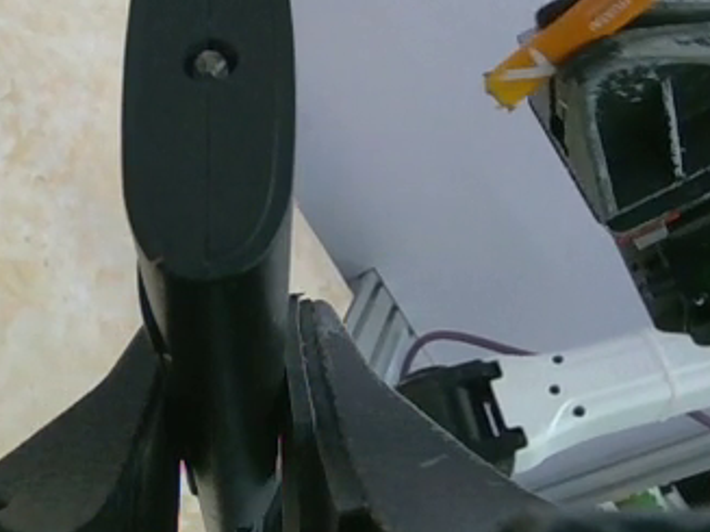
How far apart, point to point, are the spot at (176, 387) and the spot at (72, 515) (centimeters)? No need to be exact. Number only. 3
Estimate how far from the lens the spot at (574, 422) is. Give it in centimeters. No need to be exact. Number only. 60
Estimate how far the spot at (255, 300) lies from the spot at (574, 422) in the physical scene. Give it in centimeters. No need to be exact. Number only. 55
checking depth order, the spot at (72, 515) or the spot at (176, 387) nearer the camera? spot at (72, 515)
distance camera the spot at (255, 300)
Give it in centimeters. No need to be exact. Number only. 8
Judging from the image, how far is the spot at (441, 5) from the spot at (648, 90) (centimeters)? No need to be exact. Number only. 62
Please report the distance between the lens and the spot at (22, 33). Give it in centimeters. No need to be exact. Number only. 61
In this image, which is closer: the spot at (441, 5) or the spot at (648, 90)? spot at (648, 90)
